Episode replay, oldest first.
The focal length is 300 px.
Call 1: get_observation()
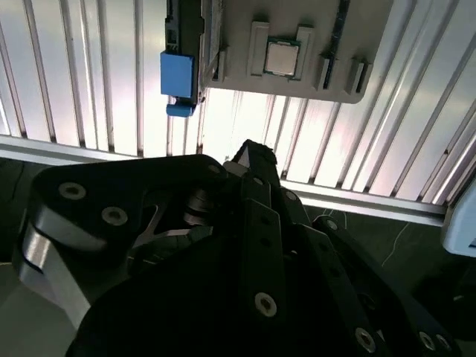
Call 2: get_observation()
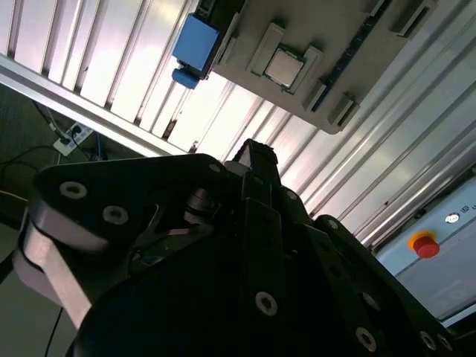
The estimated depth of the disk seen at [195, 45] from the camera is 18.0 cm.
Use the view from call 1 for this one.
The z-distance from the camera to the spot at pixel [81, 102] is 37.1 cm.
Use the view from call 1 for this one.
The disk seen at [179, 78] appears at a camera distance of 19.0 cm.
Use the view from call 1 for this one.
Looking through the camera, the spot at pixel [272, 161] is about 15.7 cm away.
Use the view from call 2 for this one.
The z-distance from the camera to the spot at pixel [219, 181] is 10.8 cm.
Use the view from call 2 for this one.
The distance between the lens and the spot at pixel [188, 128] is 38.3 cm.
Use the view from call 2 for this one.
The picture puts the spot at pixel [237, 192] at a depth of 11.5 cm.
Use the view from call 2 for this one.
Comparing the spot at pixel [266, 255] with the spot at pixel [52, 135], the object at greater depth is the spot at pixel [52, 135].
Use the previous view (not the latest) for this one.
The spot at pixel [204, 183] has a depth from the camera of 10.4 cm.
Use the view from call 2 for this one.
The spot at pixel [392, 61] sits 32.5 cm from the camera.
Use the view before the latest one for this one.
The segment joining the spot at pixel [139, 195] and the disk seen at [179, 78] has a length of 12.9 cm.
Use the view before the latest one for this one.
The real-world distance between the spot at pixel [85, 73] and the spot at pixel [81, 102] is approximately 4.0 cm.
